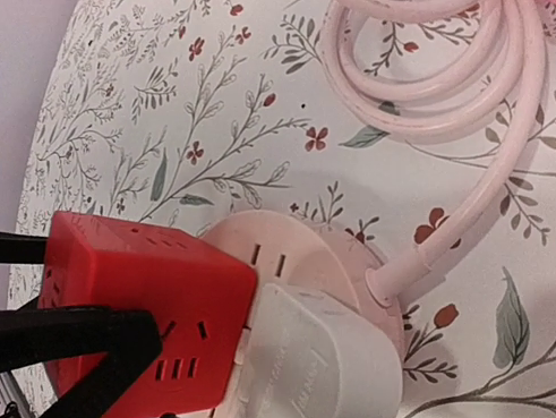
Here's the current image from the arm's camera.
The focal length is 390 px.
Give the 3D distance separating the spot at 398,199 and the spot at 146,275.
3.6 inches
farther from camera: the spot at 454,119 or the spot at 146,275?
the spot at 454,119
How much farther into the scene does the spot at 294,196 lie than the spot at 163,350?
2.4 inches
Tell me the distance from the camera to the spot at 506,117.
4.6 inches
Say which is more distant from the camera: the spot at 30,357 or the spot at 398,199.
the spot at 398,199
